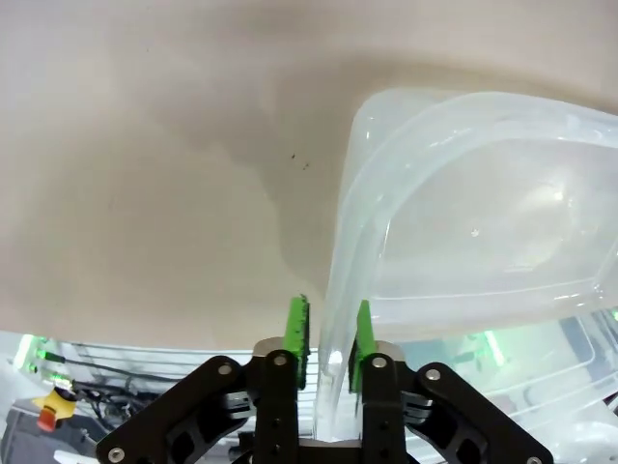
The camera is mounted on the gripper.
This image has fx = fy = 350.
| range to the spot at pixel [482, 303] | 10 inches |
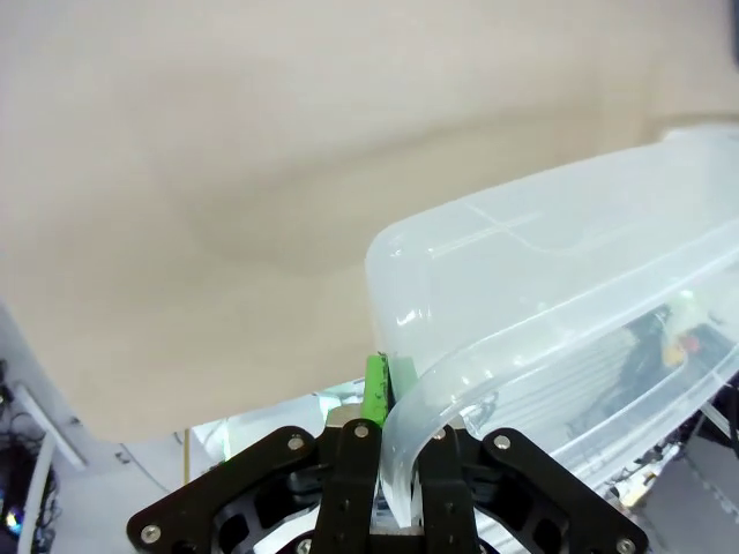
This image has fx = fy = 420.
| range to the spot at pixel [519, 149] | 13 inches |
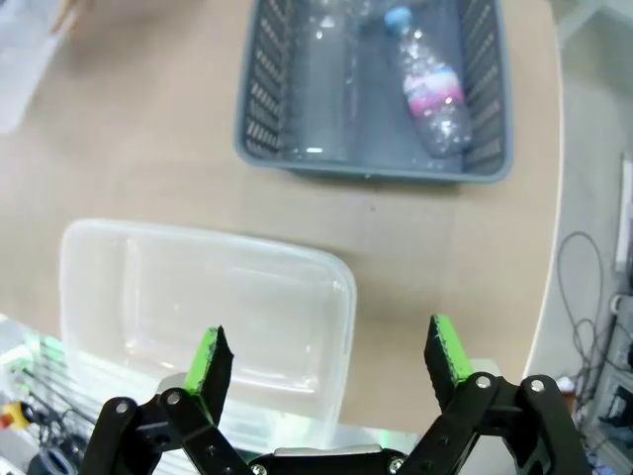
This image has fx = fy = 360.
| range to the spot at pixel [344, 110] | 15 inches |
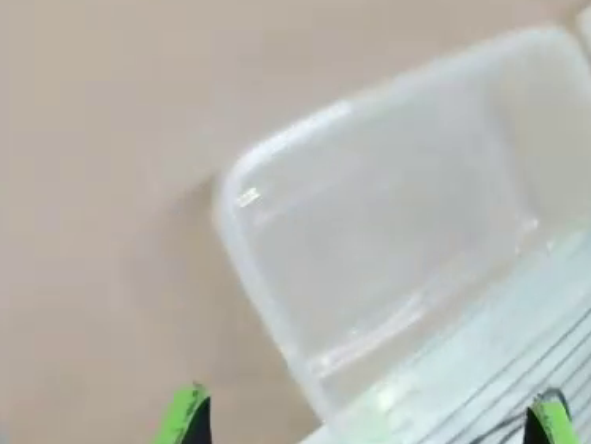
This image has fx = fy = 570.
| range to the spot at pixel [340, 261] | 18 inches |
